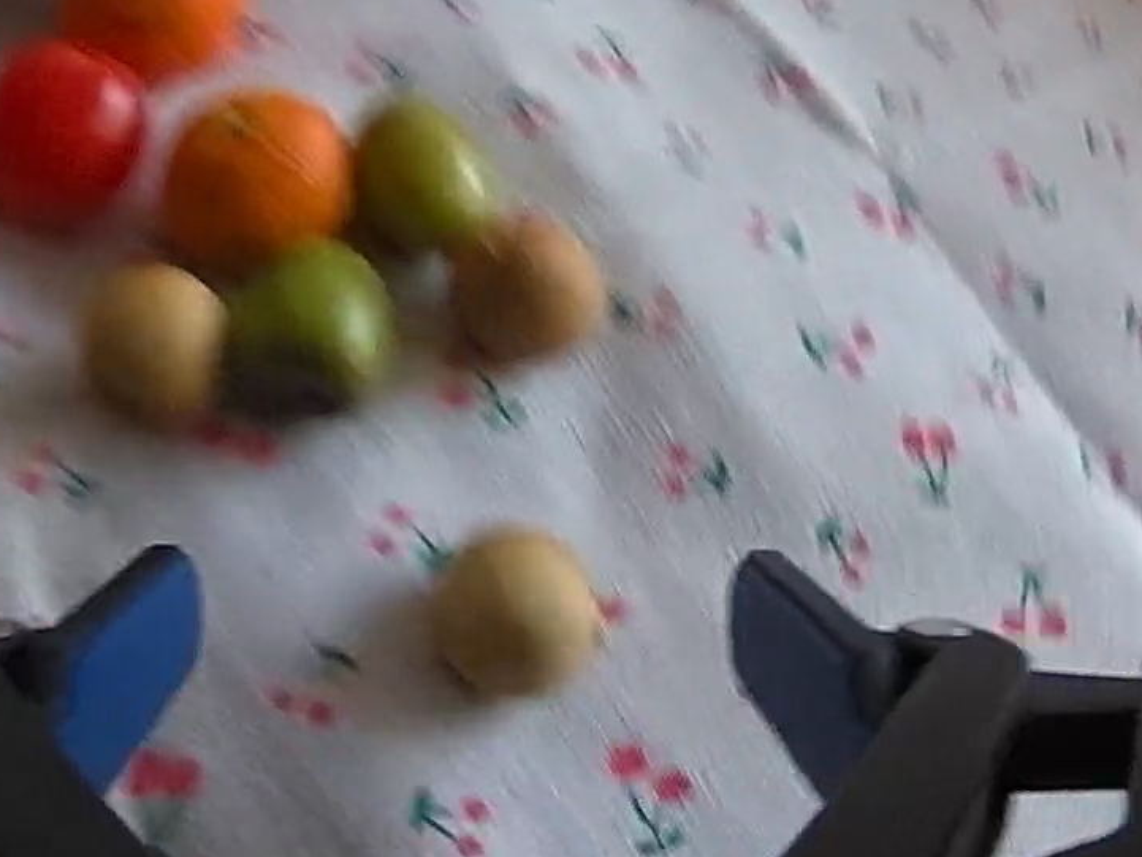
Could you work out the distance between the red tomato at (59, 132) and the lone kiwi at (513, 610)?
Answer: 12.5 cm.
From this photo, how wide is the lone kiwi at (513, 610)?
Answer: 2.7 cm.
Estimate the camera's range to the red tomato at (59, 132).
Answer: 21.8 cm.
